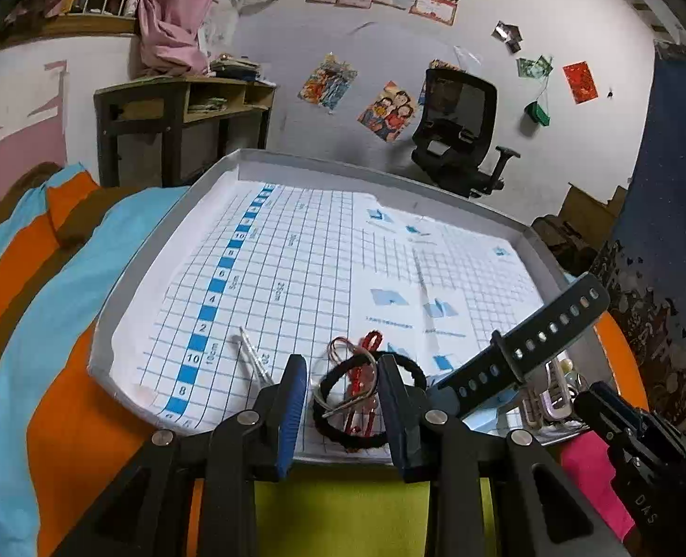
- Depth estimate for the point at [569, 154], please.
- 162.1 cm
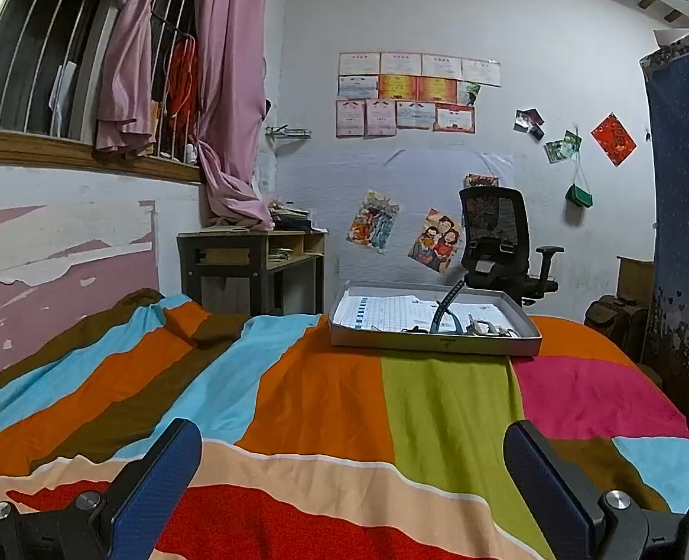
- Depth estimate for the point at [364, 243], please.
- 248.3 cm
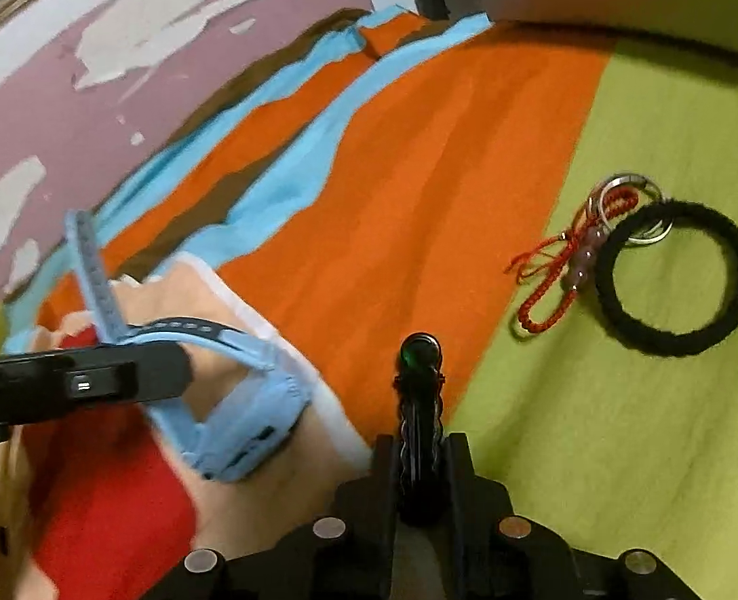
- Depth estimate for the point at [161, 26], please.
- 64.7 cm
